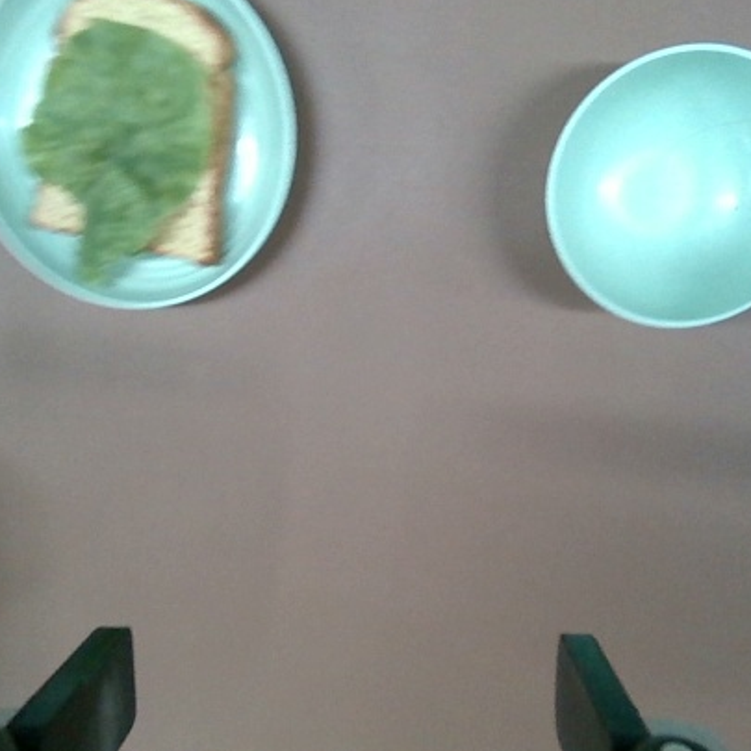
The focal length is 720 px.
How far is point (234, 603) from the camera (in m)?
0.51
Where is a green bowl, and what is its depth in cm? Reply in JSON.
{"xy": [688, 180], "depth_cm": 39.3}
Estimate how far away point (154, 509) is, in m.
0.50
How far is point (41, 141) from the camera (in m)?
0.41
